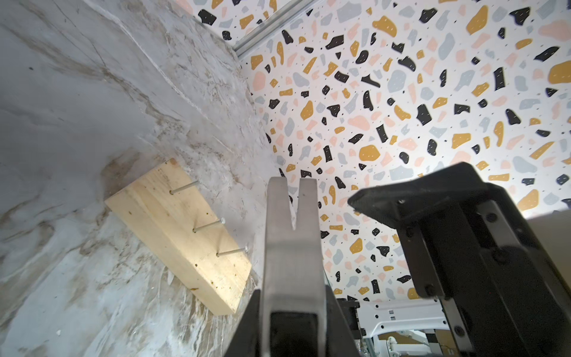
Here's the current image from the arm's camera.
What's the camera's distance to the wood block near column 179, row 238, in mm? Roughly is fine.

Roughly 230 millimeters

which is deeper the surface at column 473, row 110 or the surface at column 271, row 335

The surface at column 473, row 110

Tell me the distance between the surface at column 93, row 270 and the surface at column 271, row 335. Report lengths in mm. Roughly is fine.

Roughly 213 millimeters

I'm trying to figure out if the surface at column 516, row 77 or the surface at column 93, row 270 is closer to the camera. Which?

The surface at column 93, row 270

